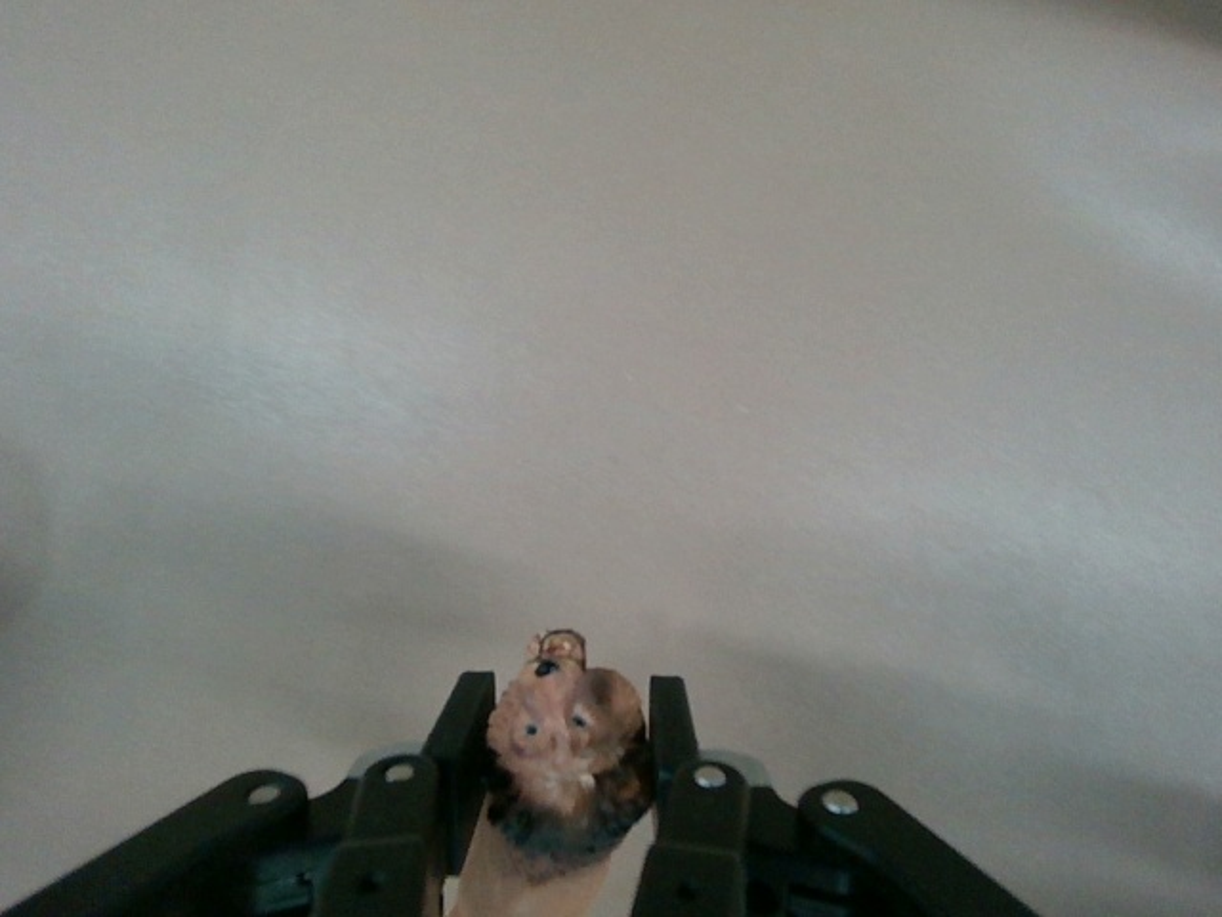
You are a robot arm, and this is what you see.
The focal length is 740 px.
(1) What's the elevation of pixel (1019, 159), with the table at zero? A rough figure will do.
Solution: It's 0 cm up.
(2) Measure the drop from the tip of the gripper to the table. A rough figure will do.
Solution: I'd estimate 13 cm.
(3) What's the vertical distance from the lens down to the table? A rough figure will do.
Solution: It's 30 cm up.
